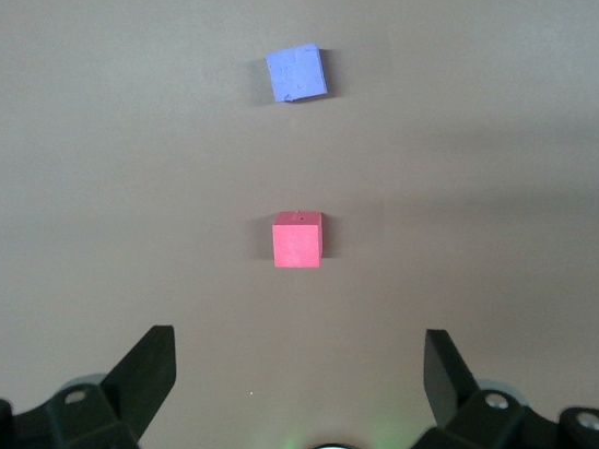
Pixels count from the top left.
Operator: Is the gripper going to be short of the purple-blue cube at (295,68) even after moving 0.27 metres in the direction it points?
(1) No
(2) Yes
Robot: (2)
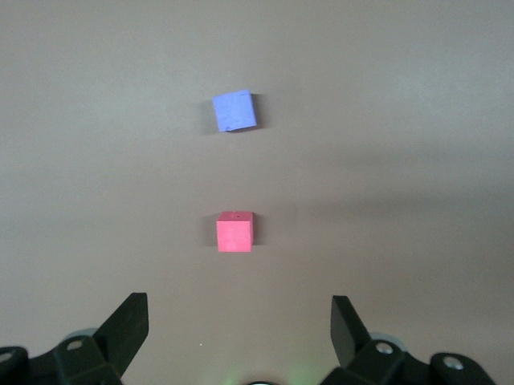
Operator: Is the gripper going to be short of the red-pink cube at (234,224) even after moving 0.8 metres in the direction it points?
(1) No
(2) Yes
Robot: (1)
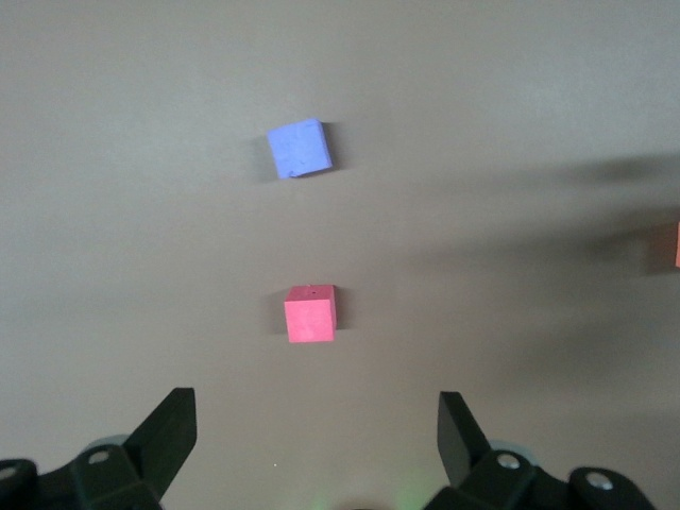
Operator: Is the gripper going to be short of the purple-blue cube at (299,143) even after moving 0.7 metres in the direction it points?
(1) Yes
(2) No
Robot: (2)
